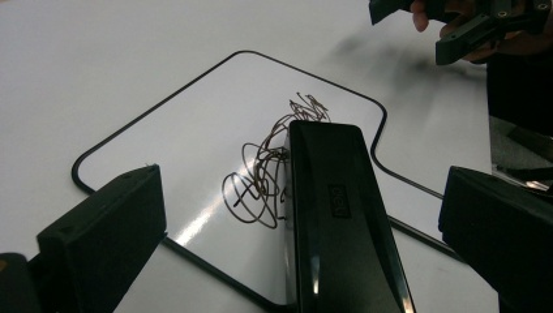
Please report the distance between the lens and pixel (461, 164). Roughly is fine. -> ~23 cm.
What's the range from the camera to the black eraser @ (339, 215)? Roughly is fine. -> ~14 cm.
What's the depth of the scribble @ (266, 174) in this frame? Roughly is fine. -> ~19 cm.
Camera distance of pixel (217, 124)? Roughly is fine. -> ~22 cm.
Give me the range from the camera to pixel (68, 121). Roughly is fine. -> ~20 cm.
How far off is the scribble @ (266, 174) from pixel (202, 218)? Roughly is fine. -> ~5 cm.
